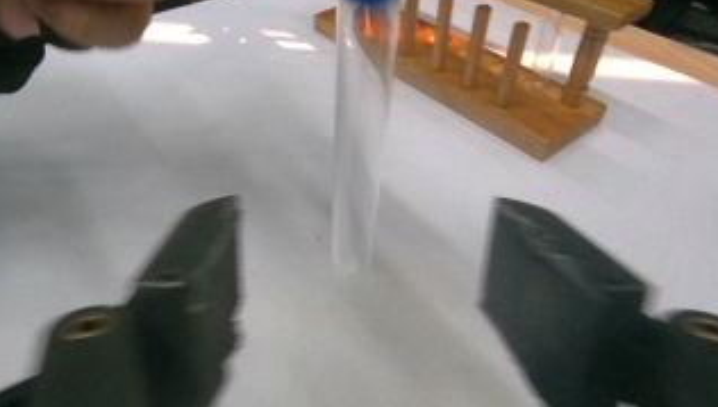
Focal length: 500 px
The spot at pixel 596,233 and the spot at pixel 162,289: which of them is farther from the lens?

The spot at pixel 596,233

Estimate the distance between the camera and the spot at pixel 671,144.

34.2 centimeters

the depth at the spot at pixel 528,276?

8.7 centimeters

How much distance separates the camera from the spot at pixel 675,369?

6.4 centimeters

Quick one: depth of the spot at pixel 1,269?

24.6 centimeters

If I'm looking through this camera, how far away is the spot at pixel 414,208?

29.0 centimeters

